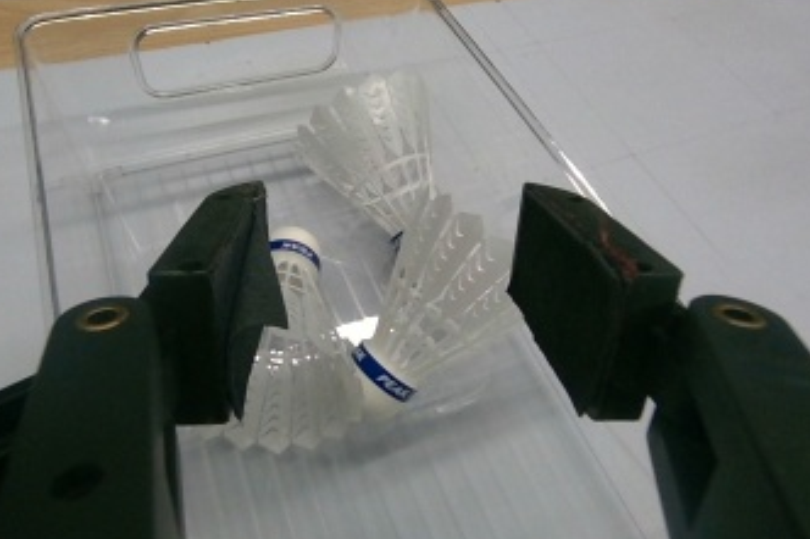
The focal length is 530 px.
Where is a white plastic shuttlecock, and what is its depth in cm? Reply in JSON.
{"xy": [364, 140], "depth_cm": 20.6}
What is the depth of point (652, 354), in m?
0.081
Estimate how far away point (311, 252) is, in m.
0.200
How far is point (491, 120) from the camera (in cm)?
29.6
